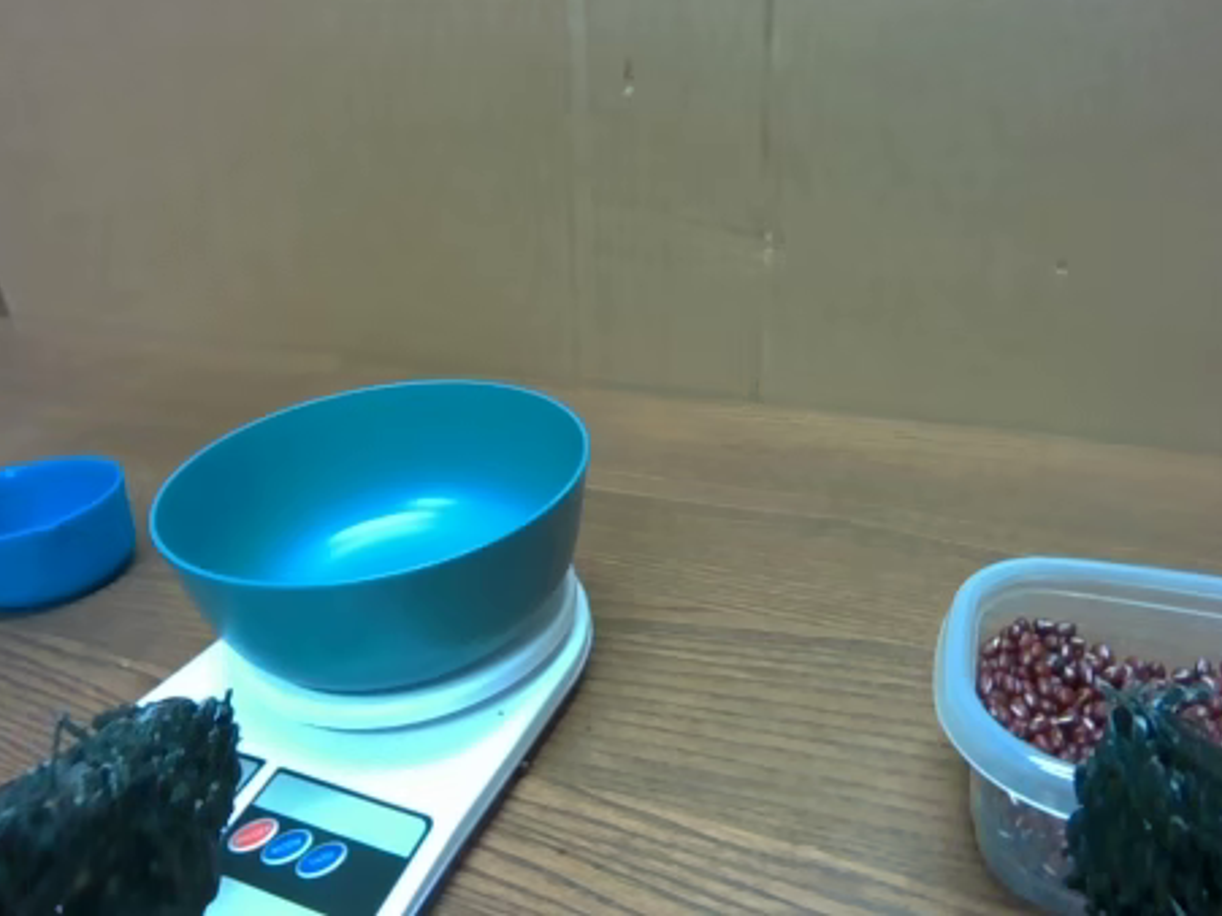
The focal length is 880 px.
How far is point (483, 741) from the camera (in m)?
0.325
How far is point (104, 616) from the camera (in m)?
0.436
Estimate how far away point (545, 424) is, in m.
0.396
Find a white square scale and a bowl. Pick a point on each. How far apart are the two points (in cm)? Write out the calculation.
White square scale: pixel (372, 781), depth ≈ 30.7 cm
Bowl: pixel (367, 524), depth ≈ 42.0 cm
Gap across the image ≈ 8.8 cm
Depth gap = 42.0 − 30.7 = 11.3 cm
Total distance = √(gap across the image² + depth gap²) = √(8.8² + 11.3²) = 14.3 cm
